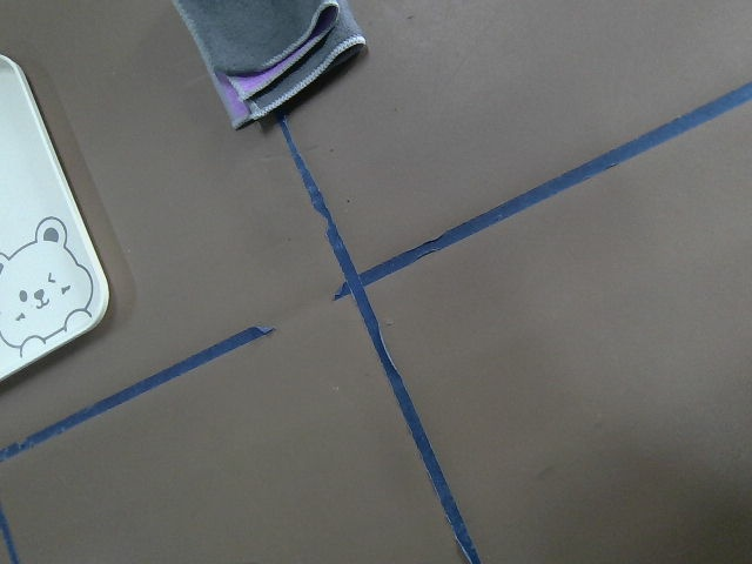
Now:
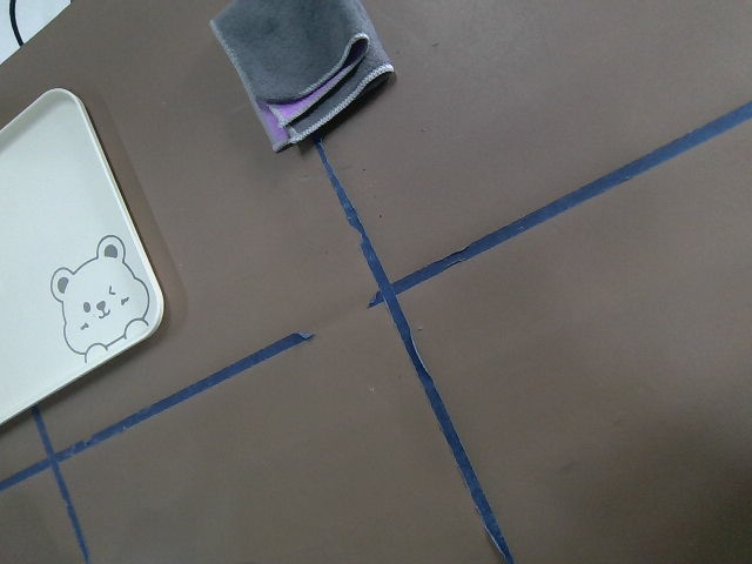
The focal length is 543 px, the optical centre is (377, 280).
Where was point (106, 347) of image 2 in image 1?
[44, 340]
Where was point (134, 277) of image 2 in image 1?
[76, 264]
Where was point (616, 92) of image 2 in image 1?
[602, 72]
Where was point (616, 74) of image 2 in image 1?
[603, 53]
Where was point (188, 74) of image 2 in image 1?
[141, 42]
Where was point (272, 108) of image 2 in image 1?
[232, 81]
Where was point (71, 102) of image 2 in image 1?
[9, 70]
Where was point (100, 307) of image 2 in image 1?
[38, 296]
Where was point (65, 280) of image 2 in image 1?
[2, 266]
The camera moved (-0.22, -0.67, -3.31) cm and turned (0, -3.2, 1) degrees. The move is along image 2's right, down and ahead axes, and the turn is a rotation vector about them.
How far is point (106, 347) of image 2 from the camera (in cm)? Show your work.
Same point in image 1: (44, 340)
Lens distortion: small
Without the rotation = (44, 340) rotated by (0, 3.2, -1) degrees = (85, 343)
Parallax in x = 85 - 106 = -21 px
Pixels from centre = 85 - 377 = -292 px
Depth = (focal length * move right - pixels from centre * move ahead) / parallax = (543 * (-0.22) - (-292) * (-3.31)) / (-21) = (-119.46 - 966.52) / (-21) = -1085.98 / (-21) = 51.7 cm
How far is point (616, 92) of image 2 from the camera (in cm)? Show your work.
Same point in image 1: (602, 72)
Lens distortion: small
Without the rotation = (602, 72) rotated by (0, 3.2, -1) degrees = (635, 63)
Parallax in y = 63 - 92 = -29 px
Pixels from centre = 63 - 280 = -217 px
Depth = (focal length * move down - pixels from centre * move ahead) / parallax = (543 * (-0.67) - (-217) * (-3.31)) / (-29) = (-363.81 - 718.27) / (-29) = -1082.08 / (-29) = 37.3 cm
